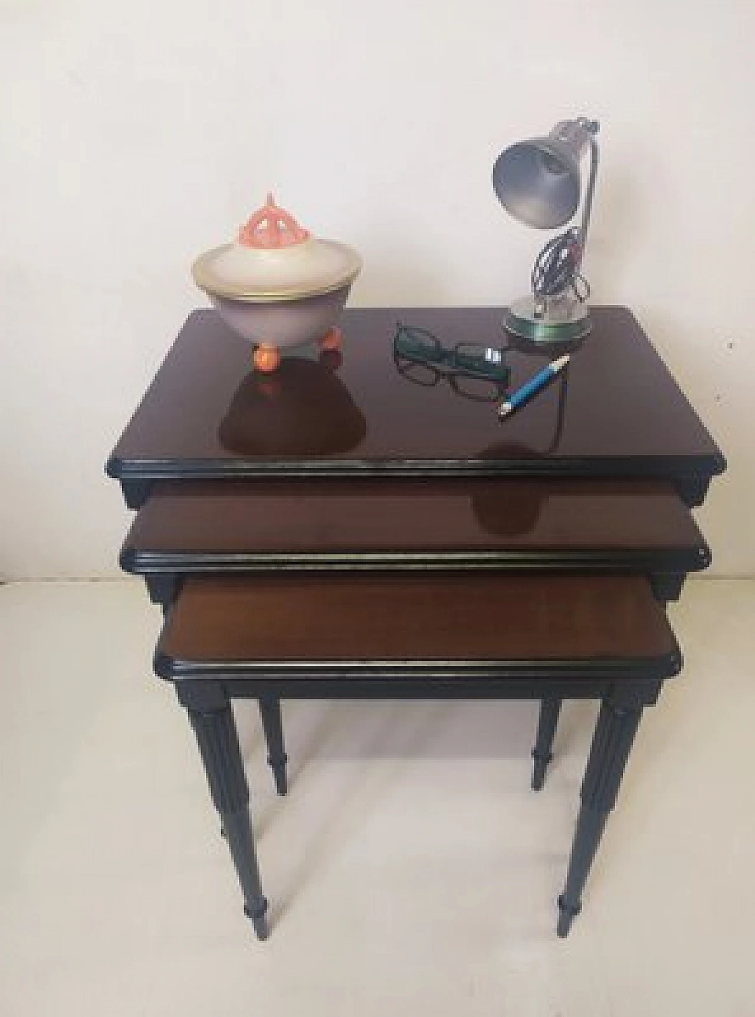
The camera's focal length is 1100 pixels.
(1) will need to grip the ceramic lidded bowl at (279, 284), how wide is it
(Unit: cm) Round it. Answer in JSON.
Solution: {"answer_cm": 16}
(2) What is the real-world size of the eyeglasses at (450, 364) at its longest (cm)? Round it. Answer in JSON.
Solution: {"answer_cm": 14}
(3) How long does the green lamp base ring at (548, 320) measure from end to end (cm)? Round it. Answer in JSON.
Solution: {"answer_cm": 11}
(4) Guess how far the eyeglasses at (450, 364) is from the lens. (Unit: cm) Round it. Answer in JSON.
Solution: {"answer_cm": 127}
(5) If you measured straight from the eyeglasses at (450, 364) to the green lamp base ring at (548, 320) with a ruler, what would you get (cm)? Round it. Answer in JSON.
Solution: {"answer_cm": 14}
